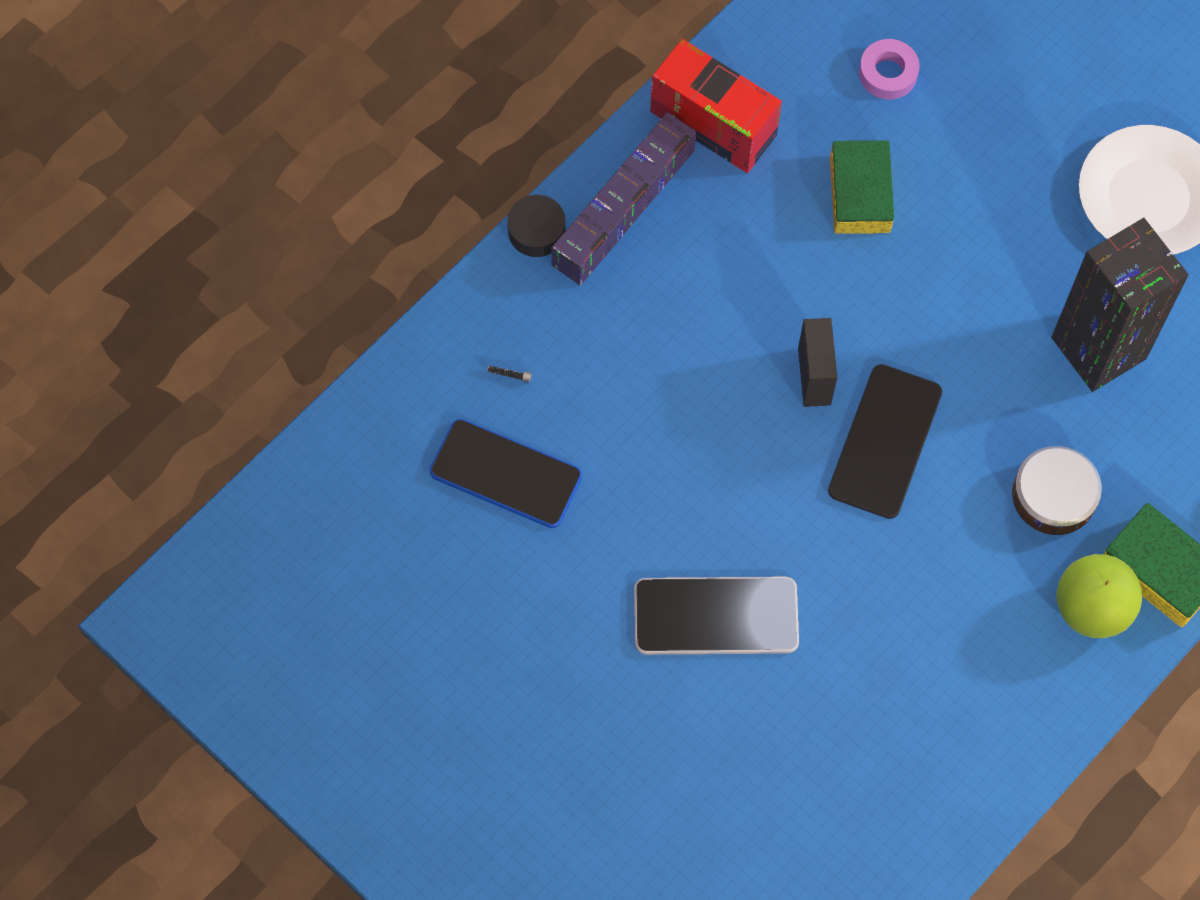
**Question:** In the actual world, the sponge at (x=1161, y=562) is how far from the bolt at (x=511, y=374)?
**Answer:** 67 cm

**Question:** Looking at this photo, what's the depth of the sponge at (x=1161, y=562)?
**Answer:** 270 cm

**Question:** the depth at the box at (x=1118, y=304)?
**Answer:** 262 cm

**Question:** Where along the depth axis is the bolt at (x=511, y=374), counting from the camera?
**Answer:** 279 cm

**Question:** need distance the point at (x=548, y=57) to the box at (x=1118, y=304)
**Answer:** 123 cm

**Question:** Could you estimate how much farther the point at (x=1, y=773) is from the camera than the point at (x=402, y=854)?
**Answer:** 67 cm

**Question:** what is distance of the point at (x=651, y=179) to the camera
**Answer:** 283 cm

